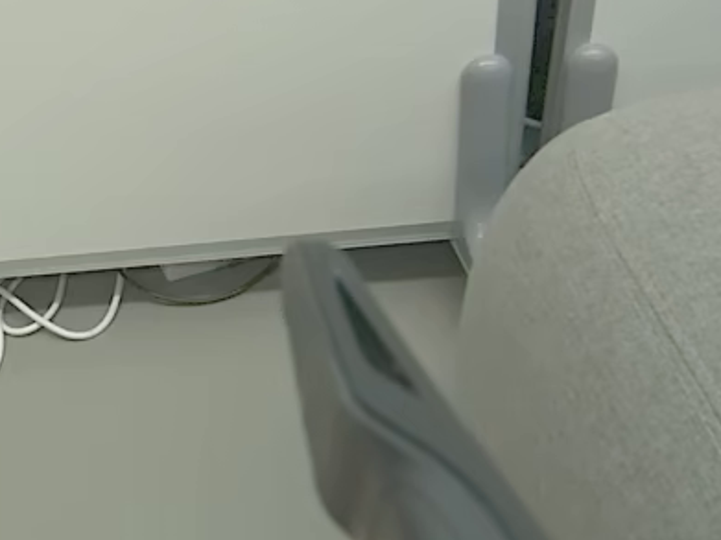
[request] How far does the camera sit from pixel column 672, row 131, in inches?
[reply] 18.7 in
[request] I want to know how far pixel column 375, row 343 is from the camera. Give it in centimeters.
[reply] 9.5 cm
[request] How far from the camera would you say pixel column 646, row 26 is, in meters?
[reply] 0.789 m
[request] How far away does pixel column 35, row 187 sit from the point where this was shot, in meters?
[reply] 0.785 m
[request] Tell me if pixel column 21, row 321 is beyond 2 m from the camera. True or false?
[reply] false
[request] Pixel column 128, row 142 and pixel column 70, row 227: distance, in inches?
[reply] 4.3 in
